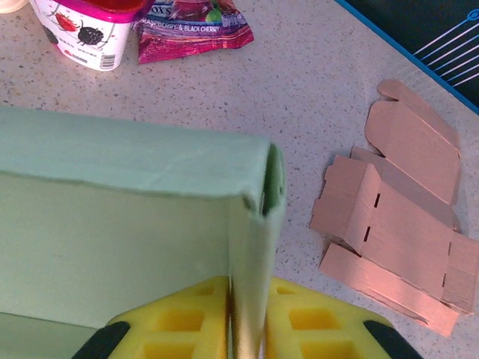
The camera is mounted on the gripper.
1. Is the gripper going to be short of the cardboard near (x=386, y=203) even after moving 20 in in the direction it points?
A. No B. Yes
A. No
2. Along the direction of approach, how far does the pink snack packet near (x=178, y=28) lie ahead of the tips?
A. 27 in B. 10 in C. 16 in D. 46 in
B. 10 in
3. How far away does the pink-lidded yoghurt cup near (x=88, y=30) sit from the point where this was shot?
A. 33 in B. 8 in C. 4 in D. 16 in
B. 8 in
4. The pink snack packet near (x=178, y=28) — how much sideways and how much up or down to line up?
A. left by 2 in, then up by 3 in B. right by 2 in, then down by 3 in C. right by 2 in, then up by 3 in D. left by 2 in, then down by 3 in
A. left by 2 in, then up by 3 in
5. I'm aiming for the pink-lidded yoghurt cup near (x=88, y=30): left or right from here?
A. left B. right
A. left
6. left/right distance from the fingertips to the cardboard near (x=386, y=203)
A. right by 7 in B. left by 7 in
A. right by 7 in
7. vertical offset, wrist-cam image, gripper line to the pink-lidded yoghurt cup near (x=88, y=30)
A. up by 3 in B. down by 3 in
A. up by 3 in
